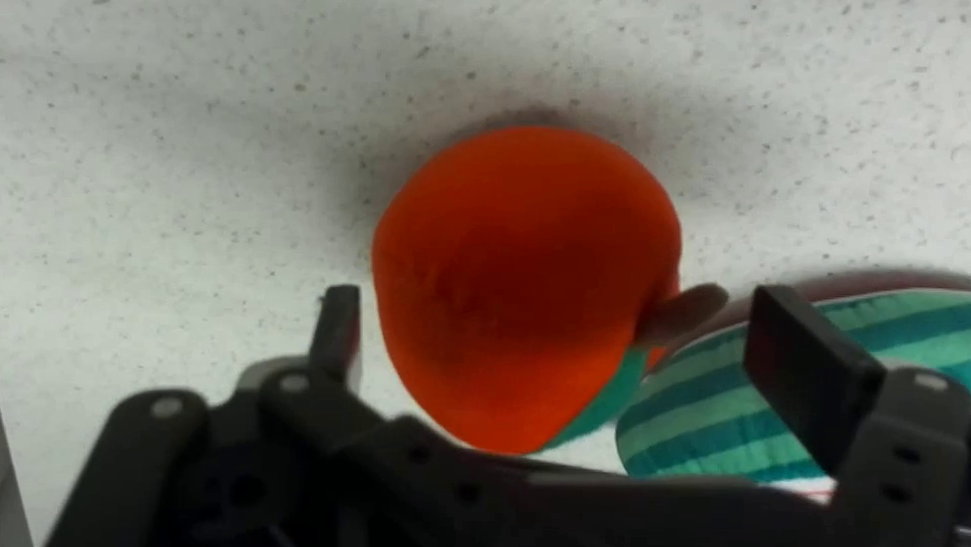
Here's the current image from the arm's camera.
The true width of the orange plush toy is 86mm.
